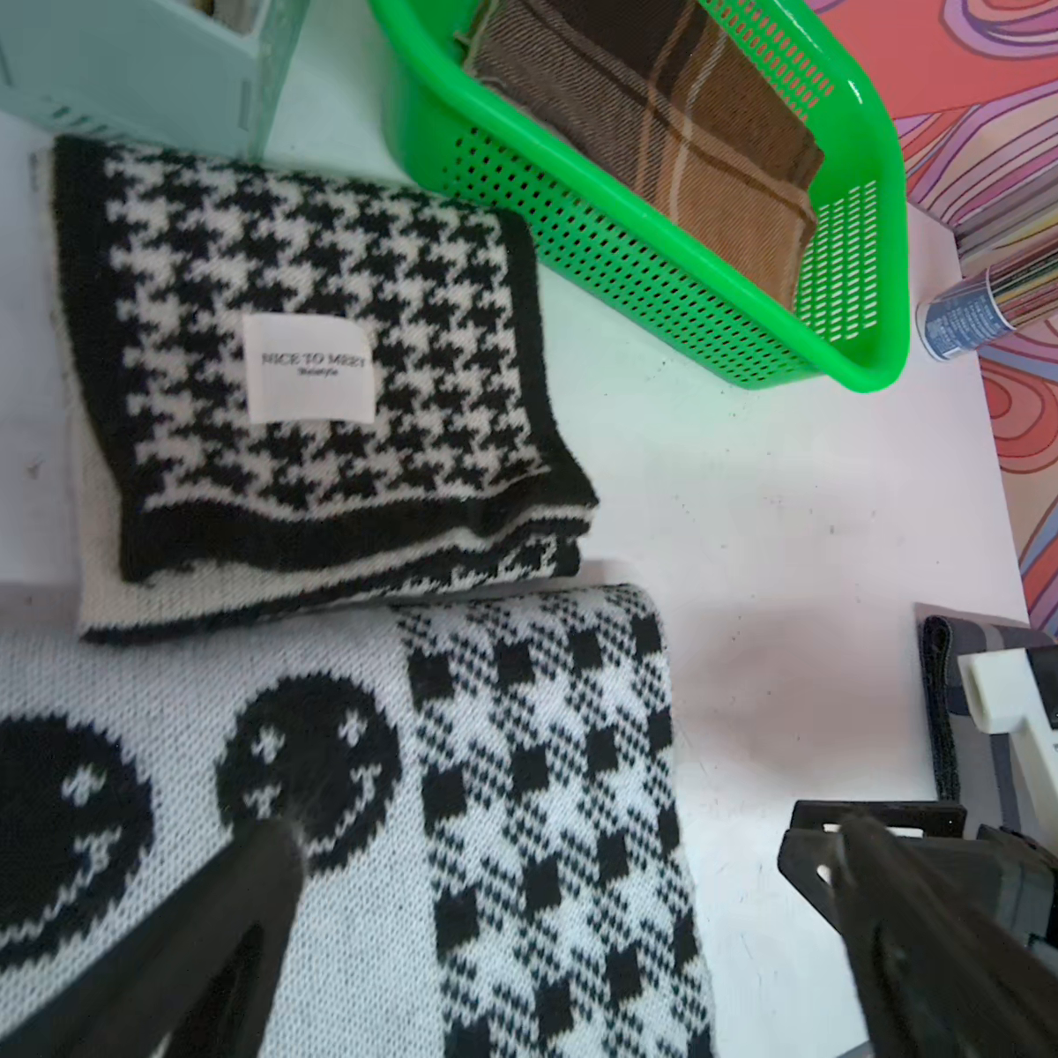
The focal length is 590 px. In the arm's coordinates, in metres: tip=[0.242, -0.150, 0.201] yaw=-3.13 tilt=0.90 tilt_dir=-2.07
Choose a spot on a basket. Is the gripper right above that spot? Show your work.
Basket: pixel (629, 266)
Where the gripper would land: (347, 771)
Gap right in the picture ≈ 0.128 m
Gap up in the picture ≈ 0.248 m
Picture right, in the arm's axes = (cos(yaw), sin(yaw)) = (cos(-3.13), sin(-3.13)) = (-1.000, -0.012)
Picture up, in the arm's axes = (-sin(yaw), cos(yaw)) = (0.012, -1.000)
Move = gap right × picture right + gap up × picture up = 0.128 × (-1.000, -0.012) + 0.248 × (0.012, -1.000) = (-0.125, -0.250) m
Target = tip + move = (0.242, -0.150) + (-0.125, -0.250) = (0.117, -0.400) m
Distance to move = √((-0.125)² + (-0.250)²) = 0.280 m
Lined up (within 0.02 m)? 0.280 ≥ 0.02, so no
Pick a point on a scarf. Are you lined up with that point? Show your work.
Scarf: pixel (675, 118)
Where the gripper would land: (347, 771)
Gap right in the picture ≈ 0.175 m
Gap up in the picture ≈ 0.379 m
Picture right, in the arm's axes = (cos(yaw), sin(yaw)) = (cos(-3.13), sin(-3.13)) = (-1.000, -0.012)
Picture up, in the arm's axes = (-sin(yaw), cos(yaw)) = (0.012, -1.000)
Move = gap right × picture right + gap up × picture up = 0.175 × (-1.000, -0.012) + 0.379 × (0.012, -1.000) = (-0.170, -0.381) m
Target = tip + move = (0.242, -0.150) + (-0.170, -0.381) = (0.072, -0.531) m
Distance to move = √((-0.170)² + (-0.381)²) = 0.417 m
Lined up (within 0.02 m)? 0.417 ≥ 0.02, so no
